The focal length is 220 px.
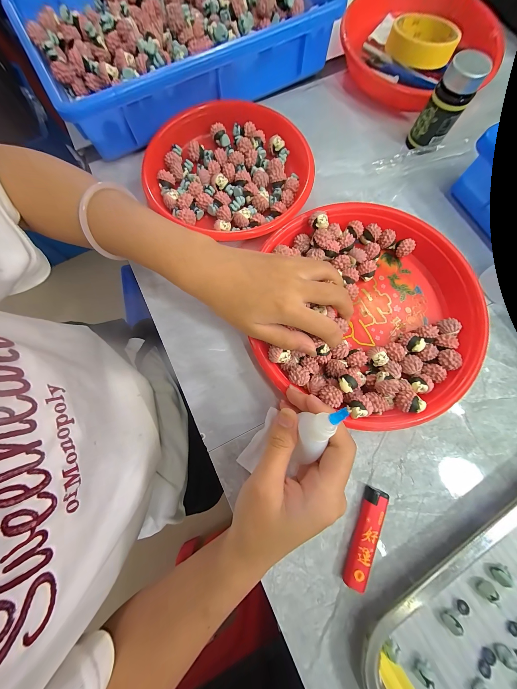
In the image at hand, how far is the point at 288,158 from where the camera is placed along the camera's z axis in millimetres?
285

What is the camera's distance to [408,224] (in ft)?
0.786

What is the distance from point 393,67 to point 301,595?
0.638 m

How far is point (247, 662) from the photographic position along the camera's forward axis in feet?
1.195

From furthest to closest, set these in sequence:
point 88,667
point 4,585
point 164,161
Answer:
point 164,161
point 88,667
point 4,585

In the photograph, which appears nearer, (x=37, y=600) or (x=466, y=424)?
(x=37, y=600)

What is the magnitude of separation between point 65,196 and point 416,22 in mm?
536

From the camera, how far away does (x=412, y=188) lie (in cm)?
28.5

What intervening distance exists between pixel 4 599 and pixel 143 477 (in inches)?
4.64

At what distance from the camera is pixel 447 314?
0.773 feet

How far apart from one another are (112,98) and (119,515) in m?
0.428

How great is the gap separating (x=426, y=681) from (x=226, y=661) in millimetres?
416

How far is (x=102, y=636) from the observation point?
0.601 feet

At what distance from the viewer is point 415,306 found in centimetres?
24.5

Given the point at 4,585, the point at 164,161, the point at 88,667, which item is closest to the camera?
the point at 4,585

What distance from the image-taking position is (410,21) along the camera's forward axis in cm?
31.5

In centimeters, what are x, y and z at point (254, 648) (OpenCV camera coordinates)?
(-0.8, 53.0, 37.9)

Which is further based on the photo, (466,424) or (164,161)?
(164,161)

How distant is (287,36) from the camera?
0.855 feet

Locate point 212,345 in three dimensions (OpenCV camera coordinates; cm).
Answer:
(-5.0, 0.1, 23.8)

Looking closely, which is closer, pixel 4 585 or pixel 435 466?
pixel 4 585

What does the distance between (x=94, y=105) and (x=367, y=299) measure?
358 mm

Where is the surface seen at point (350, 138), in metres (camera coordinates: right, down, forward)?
(0.128, -0.285, 0.302)
